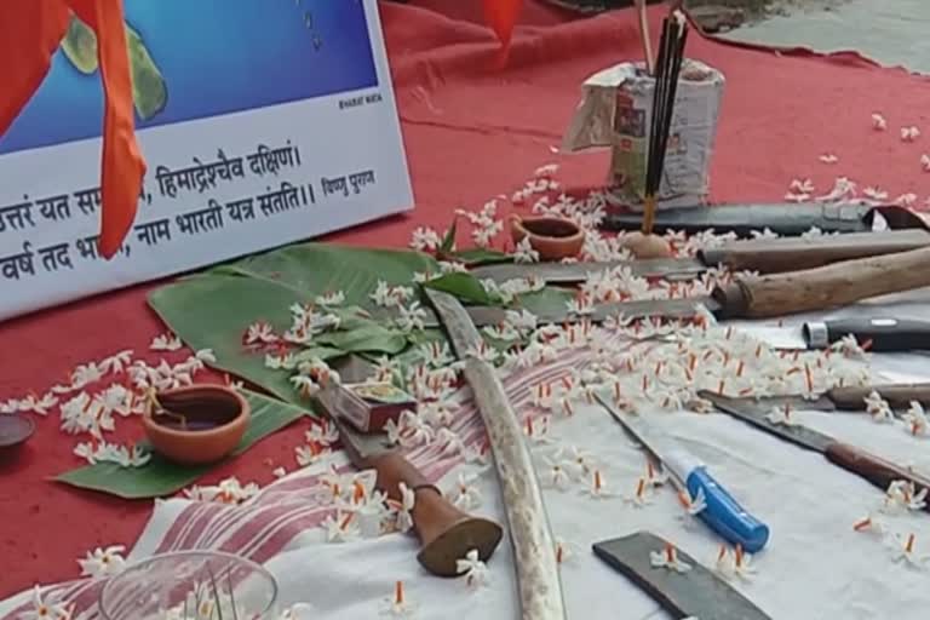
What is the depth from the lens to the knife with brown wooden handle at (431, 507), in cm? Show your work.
Opposite edges: (331, 417), (499, 543)
Actual size across the view: about 13.6 cm
Size in pixels = sqrt((499 - 331)^2 + (543 - 417)^2) = 210 px
Focal length: about 2810 px
Depth = focal length * actual size / size in pixels = 2810 * 13.6 / 210 = 182.0 cm
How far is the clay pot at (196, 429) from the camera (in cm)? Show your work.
Opposite edges: (142, 422), (249, 422)
Actual size across the view: about 7.5 cm
Size in pixels = 249 - 142 = 107 px
Depth = focal length * actual size / size in pixels = 2810 * 7.5 / 107 = 197.0 cm
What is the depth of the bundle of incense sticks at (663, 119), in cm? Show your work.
Opposite edges: (681, 12), (643, 232)
Actual size across the view: about 18.6 cm
Size in pixels = sqrt((681 - 643)^2 + (232 - 12)^2) = 223 px
Depth = focal length * actual size / size in pixels = 2810 * 18.6 / 223 = 234.4 cm
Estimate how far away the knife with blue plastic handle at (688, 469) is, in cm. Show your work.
Opposite edges: (593, 392), (759, 552)
Actual size across the view: about 15.5 cm
Size in pixels = sqrt((759 - 593)^2 + (552 - 392)^2) = 231 px
Depth = focal length * actual size / size in pixels = 2810 * 15.5 / 231 = 188.5 cm
